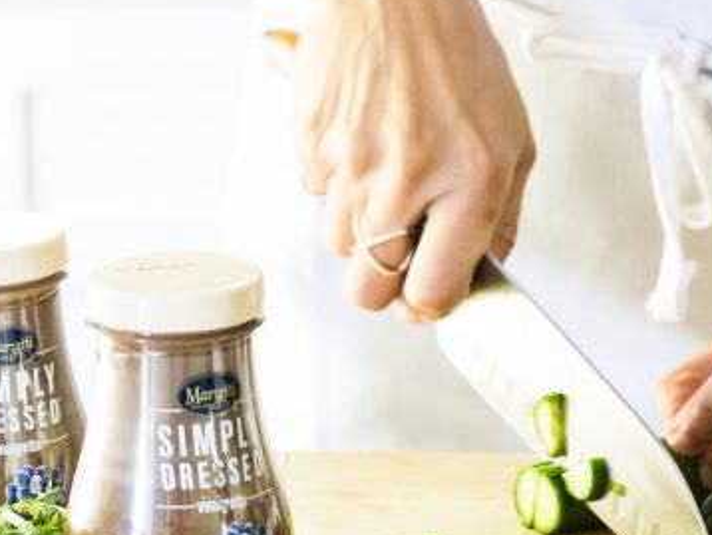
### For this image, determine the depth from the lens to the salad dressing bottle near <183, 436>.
approx. 4.4 ft

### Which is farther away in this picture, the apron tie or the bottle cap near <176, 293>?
the apron tie

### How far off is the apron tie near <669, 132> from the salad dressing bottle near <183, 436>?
approx. 1.4 ft

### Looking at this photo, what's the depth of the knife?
approx. 5.0 ft

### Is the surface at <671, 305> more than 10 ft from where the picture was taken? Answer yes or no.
no

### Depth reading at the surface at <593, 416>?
approx. 5.0 ft

